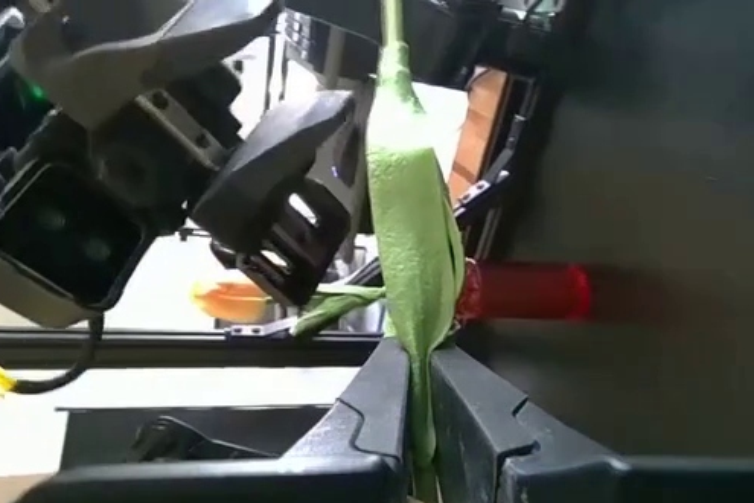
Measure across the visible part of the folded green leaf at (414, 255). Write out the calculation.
Actual size ~ 1.8 cm
Edge pixels: (379, 260), (464, 250)
Apparent size = sqrt((464 - 379)**2 + (260 - 250)**2) = 86 px
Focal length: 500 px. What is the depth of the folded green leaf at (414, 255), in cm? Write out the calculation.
Depth = focal length * actual size / apparent size = 500 * 1.8 / 86 = 10.5 cm
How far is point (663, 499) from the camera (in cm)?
3.6
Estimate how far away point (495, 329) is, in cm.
57.6
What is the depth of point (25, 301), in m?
0.172
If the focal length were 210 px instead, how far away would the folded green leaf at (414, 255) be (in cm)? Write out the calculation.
Depth = focal length * actual size / apparent size = 210 * 1.8 / 86 = 4.4 cm
